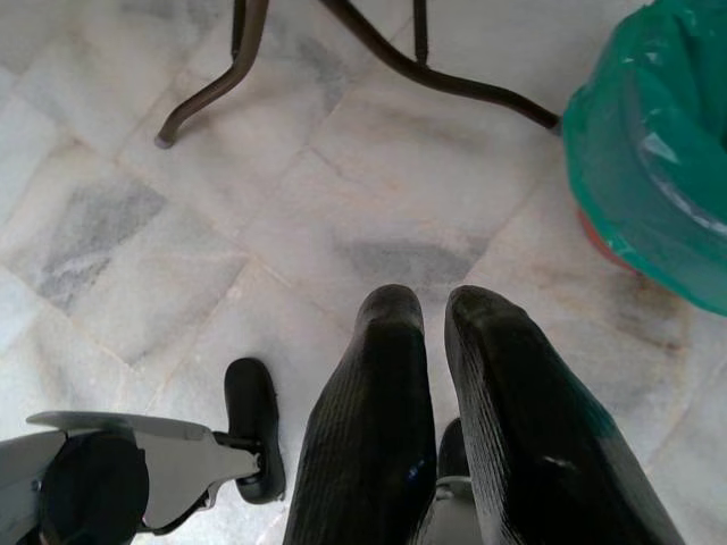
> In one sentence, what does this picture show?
A robot gripper's black fingers point out over a marble floor, with a green-bagged bin, some brown metal furniture legs and a grey and black piece of equipment around them.
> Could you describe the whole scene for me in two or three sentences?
The camera looks down at a pale marble floor with grey and brownish veining, with two black, ribbed gripper fingers reaching in from the bottom. Brown metal furniture legs stand at the top, and a bin lined with a green plastic bag is at the upper right. At the lower left there is a grey and black piece of equipment resting on the floor.
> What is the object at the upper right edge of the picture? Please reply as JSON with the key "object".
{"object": "bin lined with a green plastic bag"}
> Pick the farther one: the pale marble floor tiles at (135, 228) or point (642, 376).
the pale marble floor tiles at (135, 228)
